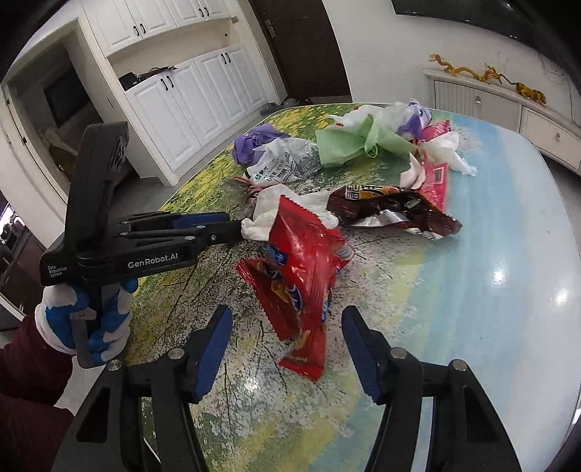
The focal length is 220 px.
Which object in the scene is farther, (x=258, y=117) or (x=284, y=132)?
(x=258, y=117)

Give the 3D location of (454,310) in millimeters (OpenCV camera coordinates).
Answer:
(107, 37, 110)

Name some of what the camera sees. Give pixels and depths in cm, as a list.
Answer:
- red snack bag (298, 269): 10.7 cm

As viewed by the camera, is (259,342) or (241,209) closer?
(259,342)

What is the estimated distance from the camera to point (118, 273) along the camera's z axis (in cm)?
10.9

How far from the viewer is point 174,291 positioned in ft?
0.65

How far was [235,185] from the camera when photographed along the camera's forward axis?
0.939 ft

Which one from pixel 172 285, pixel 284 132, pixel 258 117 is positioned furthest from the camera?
pixel 258 117

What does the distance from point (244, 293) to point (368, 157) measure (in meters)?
0.20

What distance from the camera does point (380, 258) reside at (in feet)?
0.50

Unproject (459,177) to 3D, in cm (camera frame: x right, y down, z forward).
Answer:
(18.1, -7.9, 17.3)

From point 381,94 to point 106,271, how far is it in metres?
1.81

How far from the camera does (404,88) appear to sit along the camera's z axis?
1078mm

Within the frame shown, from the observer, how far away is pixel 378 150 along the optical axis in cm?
23.7

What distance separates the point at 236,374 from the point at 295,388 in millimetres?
43

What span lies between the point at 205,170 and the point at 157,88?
165.0 centimetres

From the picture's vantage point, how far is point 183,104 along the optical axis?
1.42 meters

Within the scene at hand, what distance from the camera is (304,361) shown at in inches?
4.62
